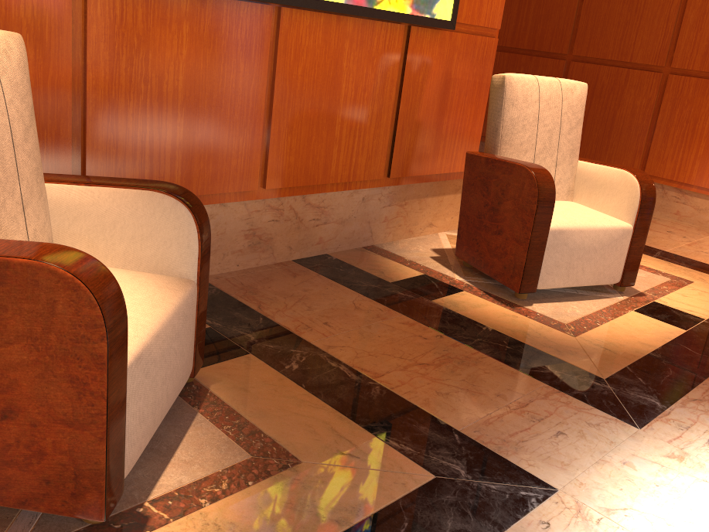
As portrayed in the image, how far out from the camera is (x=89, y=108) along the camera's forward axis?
7.52ft

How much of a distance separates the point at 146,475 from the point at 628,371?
5.75ft

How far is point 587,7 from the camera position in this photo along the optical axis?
17.6 ft

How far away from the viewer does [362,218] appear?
350 cm

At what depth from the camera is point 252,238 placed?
3.03m

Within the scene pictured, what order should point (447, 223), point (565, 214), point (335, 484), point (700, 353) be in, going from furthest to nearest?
point (447, 223)
point (565, 214)
point (700, 353)
point (335, 484)

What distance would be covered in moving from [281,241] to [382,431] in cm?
140

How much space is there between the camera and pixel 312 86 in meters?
2.94

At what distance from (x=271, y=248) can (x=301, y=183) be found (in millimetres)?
327

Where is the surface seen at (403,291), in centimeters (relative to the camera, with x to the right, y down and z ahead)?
(22, 11, 303)

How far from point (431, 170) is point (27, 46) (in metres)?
2.17

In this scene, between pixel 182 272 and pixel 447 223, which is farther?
pixel 447 223

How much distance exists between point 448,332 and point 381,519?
1.15 metres

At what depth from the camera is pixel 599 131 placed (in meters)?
5.45

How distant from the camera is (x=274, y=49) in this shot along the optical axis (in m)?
2.77

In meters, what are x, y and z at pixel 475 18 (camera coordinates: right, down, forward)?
(0.64, -1.31, 3.58)

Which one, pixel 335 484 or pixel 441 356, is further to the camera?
pixel 441 356

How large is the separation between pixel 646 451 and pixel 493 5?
253 centimetres

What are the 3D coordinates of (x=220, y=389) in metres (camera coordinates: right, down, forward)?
(-0.40, 0.37, 2.07)

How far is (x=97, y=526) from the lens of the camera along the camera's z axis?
148 cm

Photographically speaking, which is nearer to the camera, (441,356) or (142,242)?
(142,242)

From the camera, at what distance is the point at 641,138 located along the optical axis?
523 centimetres

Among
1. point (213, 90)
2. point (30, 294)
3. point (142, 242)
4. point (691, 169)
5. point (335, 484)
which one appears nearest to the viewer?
point (30, 294)
